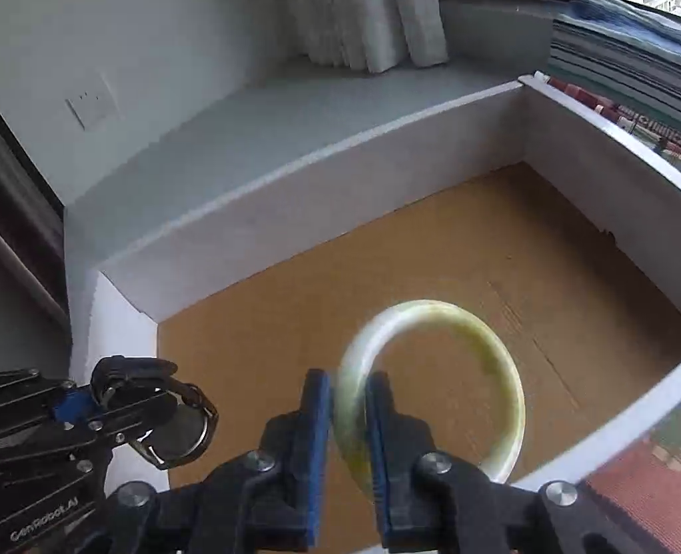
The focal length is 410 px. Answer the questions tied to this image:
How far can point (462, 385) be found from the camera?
0.284m

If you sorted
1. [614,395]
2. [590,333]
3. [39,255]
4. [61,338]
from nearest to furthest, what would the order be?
[614,395] → [590,333] → [39,255] → [61,338]

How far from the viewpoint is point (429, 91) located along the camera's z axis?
59.7 cm

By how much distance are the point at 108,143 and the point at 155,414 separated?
778mm

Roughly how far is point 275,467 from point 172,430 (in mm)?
142

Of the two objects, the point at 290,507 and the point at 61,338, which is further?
the point at 61,338

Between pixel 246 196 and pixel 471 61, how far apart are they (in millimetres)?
531

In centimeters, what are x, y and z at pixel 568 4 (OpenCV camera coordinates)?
(35.3, -42.2, 45.6)

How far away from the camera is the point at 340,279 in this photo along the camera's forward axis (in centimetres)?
38.1

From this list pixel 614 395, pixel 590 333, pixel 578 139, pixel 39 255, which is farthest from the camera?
pixel 39 255

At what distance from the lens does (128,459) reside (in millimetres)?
264

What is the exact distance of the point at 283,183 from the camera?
0.353 metres

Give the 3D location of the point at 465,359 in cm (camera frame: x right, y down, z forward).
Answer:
(9.5, 6.3, 29.7)

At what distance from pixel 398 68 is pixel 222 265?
0.526m

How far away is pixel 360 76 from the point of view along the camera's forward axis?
27.61 inches

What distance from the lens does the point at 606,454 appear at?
143mm

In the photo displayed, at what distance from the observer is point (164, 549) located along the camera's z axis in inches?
2.34

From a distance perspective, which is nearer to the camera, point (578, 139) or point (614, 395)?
point (614, 395)

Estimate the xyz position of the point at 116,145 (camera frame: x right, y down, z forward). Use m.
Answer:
(-0.483, -0.282, 0.755)

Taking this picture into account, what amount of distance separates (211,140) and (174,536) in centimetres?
73.1

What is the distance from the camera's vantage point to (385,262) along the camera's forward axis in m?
0.380

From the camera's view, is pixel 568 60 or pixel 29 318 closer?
pixel 568 60

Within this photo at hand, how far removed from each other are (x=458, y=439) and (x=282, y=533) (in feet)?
0.741
